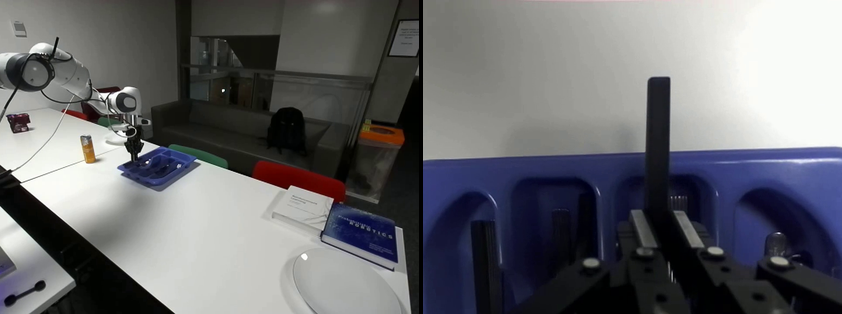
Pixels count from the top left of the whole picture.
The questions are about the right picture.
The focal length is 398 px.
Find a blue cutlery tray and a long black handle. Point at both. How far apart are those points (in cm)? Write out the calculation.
Blue cutlery tray: pixel (570, 166), depth ~ 23.8 cm
Long black handle: pixel (659, 125), depth ~ 17.1 cm
Gap across the image ~ 4.3 cm
Depth gap = 23.8 - 17.1 = 6.7 cm
Straight-line distance = sqrt(gap across the image**2 + depth gap**2) = sqrt(4.3**2 + 6.7**2) = 8.0 cm
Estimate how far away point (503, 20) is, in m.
0.289
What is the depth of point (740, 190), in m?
0.217
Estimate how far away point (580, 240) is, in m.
0.276
